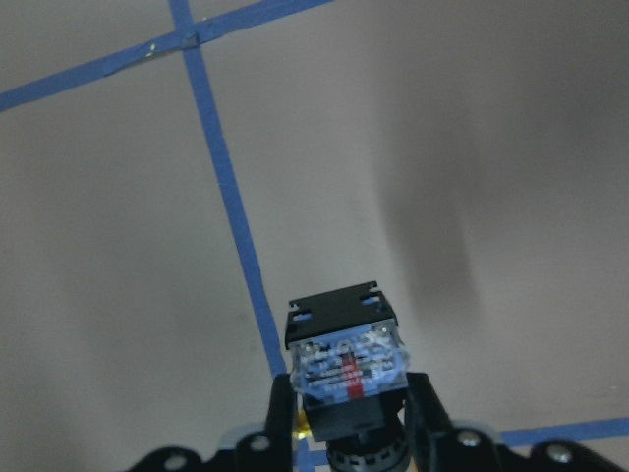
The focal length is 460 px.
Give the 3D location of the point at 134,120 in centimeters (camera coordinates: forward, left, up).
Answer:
(24.0, 9.6, 6.2)

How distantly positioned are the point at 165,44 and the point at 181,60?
1.1cm

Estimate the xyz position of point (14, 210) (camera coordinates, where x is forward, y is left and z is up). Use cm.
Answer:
(26.5, 17.6, 1.6)

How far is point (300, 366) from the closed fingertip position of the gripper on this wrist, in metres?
0.034

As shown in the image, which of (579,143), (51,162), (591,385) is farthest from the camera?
(51,162)

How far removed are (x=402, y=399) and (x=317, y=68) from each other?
0.504ft

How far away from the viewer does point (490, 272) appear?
221 mm

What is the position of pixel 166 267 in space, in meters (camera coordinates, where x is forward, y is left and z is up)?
(0.253, 0.083, -0.017)

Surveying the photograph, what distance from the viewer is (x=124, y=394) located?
0.276 metres

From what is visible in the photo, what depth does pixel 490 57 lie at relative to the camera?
0.666 ft

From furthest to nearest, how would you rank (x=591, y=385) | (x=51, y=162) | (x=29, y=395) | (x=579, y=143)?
(x=29, y=395)
(x=51, y=162)
(x=591, y=385)
(x=579, y=143)

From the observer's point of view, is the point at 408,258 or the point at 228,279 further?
the point at 228,279

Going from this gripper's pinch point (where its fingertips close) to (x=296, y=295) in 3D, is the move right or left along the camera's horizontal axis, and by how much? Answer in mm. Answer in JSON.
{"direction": "left", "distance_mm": 23}

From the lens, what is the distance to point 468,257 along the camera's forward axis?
222mm

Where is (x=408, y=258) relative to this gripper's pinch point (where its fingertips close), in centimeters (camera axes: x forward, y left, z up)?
(6.7, -3.4, 4.8)

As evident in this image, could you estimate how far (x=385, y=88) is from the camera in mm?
214

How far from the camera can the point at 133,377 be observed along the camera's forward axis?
0.272 metres

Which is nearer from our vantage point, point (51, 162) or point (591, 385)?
point (591, 385)

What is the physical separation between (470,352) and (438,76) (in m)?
0.136

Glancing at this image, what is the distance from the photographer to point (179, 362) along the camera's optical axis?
264 millimetres

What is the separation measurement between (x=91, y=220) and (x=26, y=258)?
53 millimetres

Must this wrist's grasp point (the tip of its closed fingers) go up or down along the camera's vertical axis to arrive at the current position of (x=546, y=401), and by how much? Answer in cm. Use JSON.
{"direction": "down", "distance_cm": 2.5}

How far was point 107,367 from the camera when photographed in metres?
0.275

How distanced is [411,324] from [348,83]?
0.405 ft

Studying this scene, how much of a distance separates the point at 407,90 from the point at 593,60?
79 mm

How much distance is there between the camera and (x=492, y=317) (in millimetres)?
226
